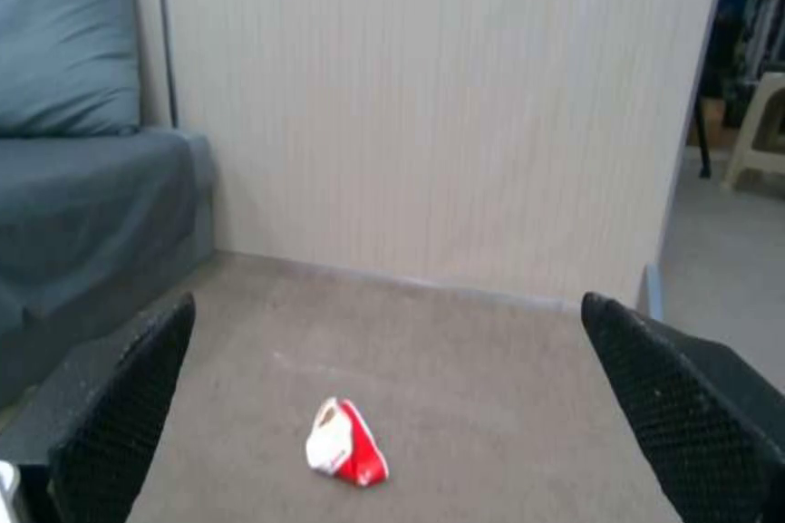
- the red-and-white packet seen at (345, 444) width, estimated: 126 mm
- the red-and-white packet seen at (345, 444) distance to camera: 714 mm
